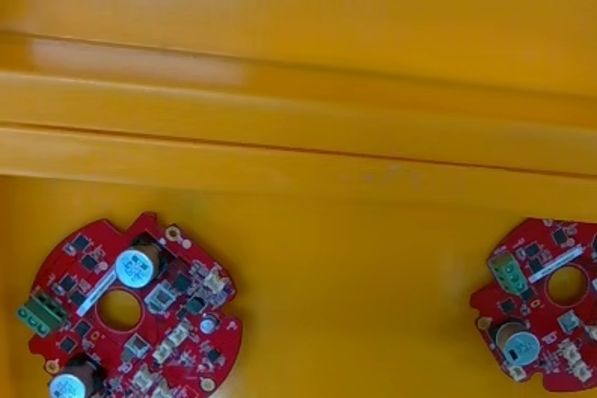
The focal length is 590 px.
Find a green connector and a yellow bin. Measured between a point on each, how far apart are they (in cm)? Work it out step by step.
Green connector: at (38, 312), depth ≈ 24.3 cm
Yellow bin: at (353, 44), depth ≈ 23.4 cm
Offset across the image ≈ 16.9 cm
Depth offset = 24.3 - 23.4 = 0.9 cm
Straight-line distance = √(offset across the image² + depth offset²) = √(16.9² + 0.9²) = 16.9 cm
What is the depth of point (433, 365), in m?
0.29
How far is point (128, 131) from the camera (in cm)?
17.4
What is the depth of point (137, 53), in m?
0.23
